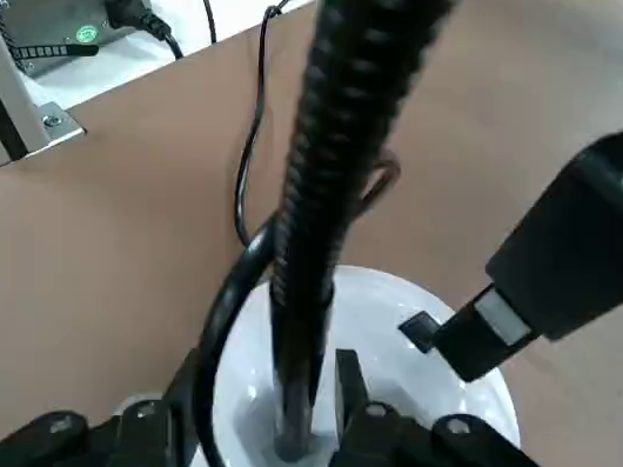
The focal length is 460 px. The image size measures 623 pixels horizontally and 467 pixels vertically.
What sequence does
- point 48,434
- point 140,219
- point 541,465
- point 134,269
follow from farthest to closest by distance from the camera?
1. point 140,219
2. point 134,269
3. point 541,465
4. point 48,434

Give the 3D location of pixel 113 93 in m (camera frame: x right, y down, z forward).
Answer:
(-0.144, -0.102, 0.323)

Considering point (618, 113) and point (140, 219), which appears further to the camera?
point (618, 113)

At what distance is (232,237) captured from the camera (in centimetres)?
25.3

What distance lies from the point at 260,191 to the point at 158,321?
0.328ft

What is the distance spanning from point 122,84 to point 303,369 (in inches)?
11.85

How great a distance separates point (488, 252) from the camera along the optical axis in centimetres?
26.2

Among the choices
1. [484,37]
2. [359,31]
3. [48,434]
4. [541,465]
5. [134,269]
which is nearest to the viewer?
[359,31]

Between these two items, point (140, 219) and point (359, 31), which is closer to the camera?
point (359, 31)

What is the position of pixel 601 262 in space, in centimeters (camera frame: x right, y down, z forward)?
(6.1, 0.6, 9.8)

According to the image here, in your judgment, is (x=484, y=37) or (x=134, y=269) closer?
(x=134, y=269)

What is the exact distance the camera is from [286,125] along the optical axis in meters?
0.318

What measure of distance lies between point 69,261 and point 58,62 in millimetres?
194

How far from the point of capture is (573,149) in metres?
0.326

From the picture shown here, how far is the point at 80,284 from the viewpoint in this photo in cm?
22.6

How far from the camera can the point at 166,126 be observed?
0.306 metres

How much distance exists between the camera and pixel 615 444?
202mm

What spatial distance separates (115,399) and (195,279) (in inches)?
2.63

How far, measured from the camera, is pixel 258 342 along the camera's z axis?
7.27 inches

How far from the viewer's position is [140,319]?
0.715 ft

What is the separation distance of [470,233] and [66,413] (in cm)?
22.7

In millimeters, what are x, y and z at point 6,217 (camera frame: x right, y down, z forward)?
(-170, -9, 247)

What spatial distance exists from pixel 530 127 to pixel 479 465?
30.6 cm
